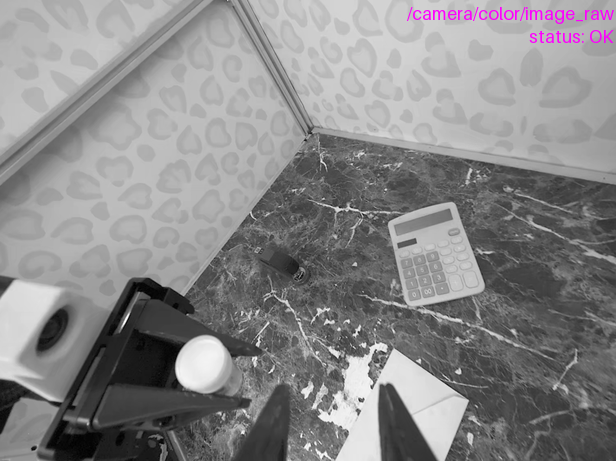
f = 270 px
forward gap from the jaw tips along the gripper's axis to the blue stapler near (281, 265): 372 mm
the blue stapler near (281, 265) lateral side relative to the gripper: Left
